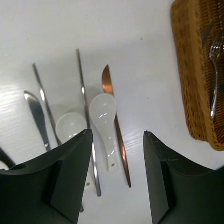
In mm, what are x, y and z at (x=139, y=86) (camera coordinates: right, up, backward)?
(46, 44, -308)

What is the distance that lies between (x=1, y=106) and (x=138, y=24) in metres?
0.234

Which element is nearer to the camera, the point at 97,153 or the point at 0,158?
the point at 0,158

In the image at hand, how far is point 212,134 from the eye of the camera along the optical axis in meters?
0.302

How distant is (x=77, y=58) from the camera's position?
26.5 centimetres

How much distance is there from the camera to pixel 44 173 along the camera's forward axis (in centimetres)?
6.6

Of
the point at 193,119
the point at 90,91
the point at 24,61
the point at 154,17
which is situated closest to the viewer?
the point at 24,61

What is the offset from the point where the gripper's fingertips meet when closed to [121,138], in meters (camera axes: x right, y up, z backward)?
(0.013, -0.026, -0.155)

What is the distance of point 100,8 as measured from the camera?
0.268 m

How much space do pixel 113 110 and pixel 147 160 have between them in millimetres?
167

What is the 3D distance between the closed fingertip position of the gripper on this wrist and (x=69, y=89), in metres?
0.142

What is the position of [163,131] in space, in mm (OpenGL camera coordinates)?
(97, -36, -338)

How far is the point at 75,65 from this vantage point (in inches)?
10.44

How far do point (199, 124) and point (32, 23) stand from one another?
12.14 inches

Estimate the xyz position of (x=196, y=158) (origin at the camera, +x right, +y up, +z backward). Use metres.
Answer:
(0.181, -0.101, -0.381)

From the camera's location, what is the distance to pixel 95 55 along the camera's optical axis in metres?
0.274

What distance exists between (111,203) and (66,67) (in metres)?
0.234

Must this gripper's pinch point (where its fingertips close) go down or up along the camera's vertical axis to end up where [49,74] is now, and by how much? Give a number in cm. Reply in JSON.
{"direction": "up", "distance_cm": 6.8}

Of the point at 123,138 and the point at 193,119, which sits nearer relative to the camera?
the point at 123,138

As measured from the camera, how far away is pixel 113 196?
0.314m

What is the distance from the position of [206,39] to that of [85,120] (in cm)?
28.0

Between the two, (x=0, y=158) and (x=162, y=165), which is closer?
(x=162, y=165)

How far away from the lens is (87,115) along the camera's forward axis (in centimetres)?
28.0

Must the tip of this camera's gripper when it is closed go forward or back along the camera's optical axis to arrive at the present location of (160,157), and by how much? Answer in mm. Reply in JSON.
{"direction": "back", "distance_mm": 62}

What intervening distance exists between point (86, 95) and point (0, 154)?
0.136 meters

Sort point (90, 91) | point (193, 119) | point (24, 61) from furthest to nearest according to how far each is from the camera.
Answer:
point (193, 119) → point (90, 91) → point (24, 61)

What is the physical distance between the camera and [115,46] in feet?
0.932
